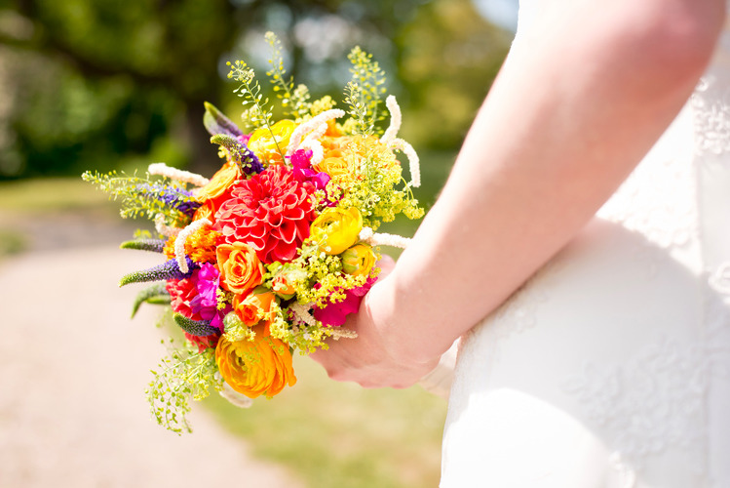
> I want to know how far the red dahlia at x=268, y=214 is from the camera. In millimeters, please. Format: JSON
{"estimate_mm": 636}
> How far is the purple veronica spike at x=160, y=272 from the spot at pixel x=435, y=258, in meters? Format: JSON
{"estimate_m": 0.231}
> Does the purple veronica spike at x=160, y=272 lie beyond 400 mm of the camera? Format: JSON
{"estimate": true}
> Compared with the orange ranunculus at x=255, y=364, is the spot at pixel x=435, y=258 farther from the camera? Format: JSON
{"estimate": false}
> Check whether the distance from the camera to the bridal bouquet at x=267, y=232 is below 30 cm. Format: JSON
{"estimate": false}
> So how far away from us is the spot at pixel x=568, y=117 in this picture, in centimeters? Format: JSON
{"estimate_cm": 47.9}
